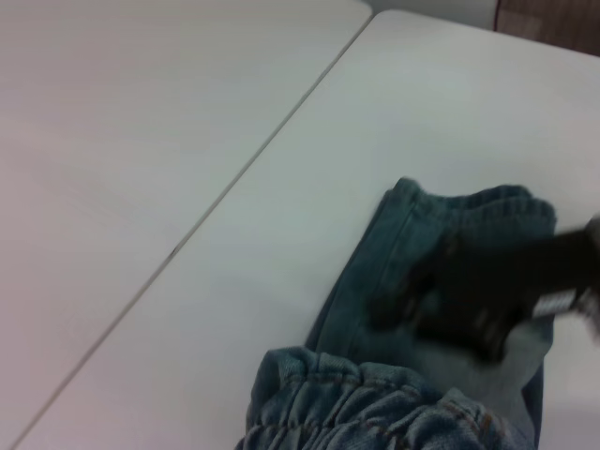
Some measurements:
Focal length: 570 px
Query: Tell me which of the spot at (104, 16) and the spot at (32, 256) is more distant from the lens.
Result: the spot at (104, 16)
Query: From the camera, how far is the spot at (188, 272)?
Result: 51.4 cm
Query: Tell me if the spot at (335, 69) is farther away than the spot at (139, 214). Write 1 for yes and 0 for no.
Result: 1
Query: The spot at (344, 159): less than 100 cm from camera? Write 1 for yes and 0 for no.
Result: 1
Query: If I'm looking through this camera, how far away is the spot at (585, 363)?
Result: 44.4 cm
